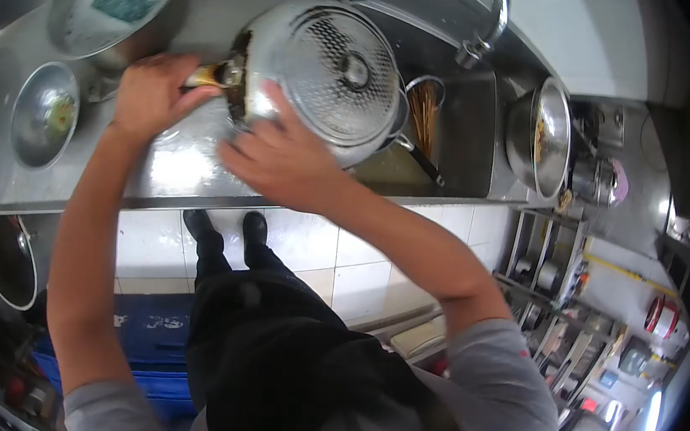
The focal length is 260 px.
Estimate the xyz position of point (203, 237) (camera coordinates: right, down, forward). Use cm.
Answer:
(-60.8, 10.0, 99.9)

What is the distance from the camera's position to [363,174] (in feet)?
2.332

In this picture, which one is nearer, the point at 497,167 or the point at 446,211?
the point at 497,167

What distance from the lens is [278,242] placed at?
1.300 m

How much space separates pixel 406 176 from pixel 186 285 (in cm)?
118.3

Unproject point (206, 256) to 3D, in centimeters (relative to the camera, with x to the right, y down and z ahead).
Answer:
(-55.6, 16.9, 93.3)

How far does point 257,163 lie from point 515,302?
2.800 metres

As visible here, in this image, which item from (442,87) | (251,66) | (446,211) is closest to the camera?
(251,66)

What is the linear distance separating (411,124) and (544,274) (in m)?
2.430

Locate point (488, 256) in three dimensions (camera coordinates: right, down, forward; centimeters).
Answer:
(147.7, 42.1, 234.5)

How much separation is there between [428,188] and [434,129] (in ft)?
0.616

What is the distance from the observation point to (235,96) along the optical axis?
26.1cm

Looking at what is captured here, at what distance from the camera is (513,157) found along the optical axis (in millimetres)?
588

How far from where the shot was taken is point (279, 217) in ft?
4.252

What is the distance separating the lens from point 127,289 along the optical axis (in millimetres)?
952

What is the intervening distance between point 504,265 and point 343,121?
2.806 metres

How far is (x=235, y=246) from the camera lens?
1.177 meters

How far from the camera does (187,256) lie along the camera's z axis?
3.592 ft

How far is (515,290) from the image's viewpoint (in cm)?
214.5

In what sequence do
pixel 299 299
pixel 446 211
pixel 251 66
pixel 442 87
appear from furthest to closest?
pixel 446 211
pixel 442 87
pixel 299 299
pixel 251 66

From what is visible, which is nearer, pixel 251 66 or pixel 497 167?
pixel 251 66

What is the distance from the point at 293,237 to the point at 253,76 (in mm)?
1145
